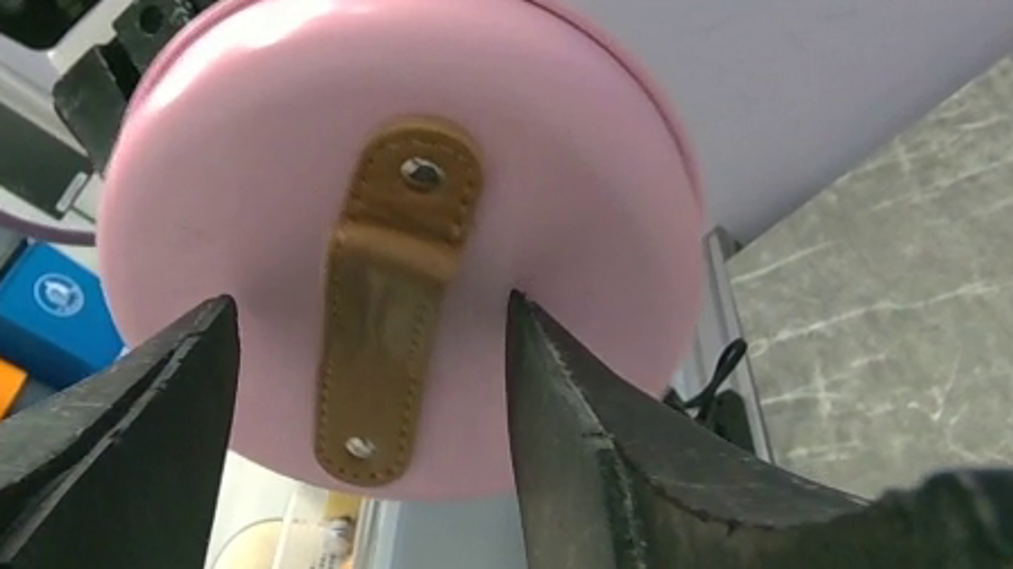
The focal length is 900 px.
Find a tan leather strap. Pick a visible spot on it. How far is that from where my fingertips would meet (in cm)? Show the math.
Where the fingertips would meet: pixel (367, 317), depth ≈ 14.9 cm
Tan leather strap: pixel (406, 223), depth ≈ 13.7 cm
Ahead = object depth - fingertip depth = 13.7 - 14.9 = -1.2 cm
Right of the fingertips ≈ 0.6 cm
Down from the fingertips ≈ -1.6 cm
Total distance = sqrt(ahead^2 + right^2 + down^2) = sqrt((-1.2)^2 + 0.6^2 + (-1.6)^2) = 2.1 cm
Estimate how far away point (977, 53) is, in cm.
71.0
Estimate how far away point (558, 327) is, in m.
0.126
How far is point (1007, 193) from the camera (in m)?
0.607
